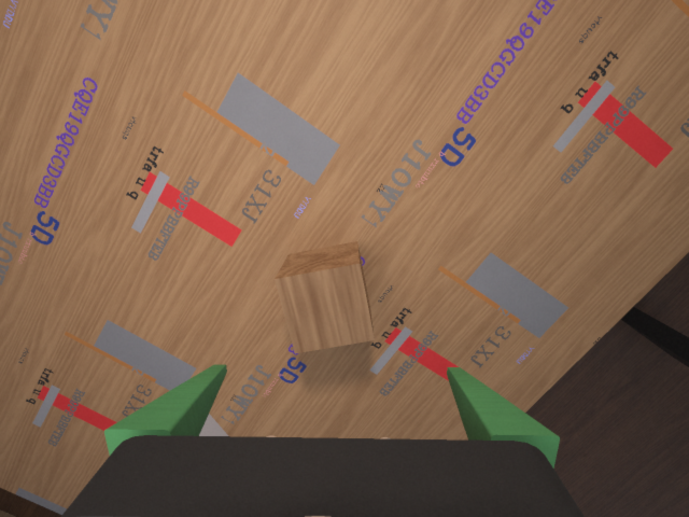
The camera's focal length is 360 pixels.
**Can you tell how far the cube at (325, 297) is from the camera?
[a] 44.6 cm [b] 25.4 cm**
[b] 25.4 cm

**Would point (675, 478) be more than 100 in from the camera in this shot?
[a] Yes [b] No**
[b] No

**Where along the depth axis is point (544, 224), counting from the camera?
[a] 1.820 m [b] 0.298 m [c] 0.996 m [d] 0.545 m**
[b] 0.298 m

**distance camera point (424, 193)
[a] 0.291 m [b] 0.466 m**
[a] 0.291 m

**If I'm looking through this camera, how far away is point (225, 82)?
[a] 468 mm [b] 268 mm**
[b] 268 mm

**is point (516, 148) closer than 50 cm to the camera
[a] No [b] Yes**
[b] Yes

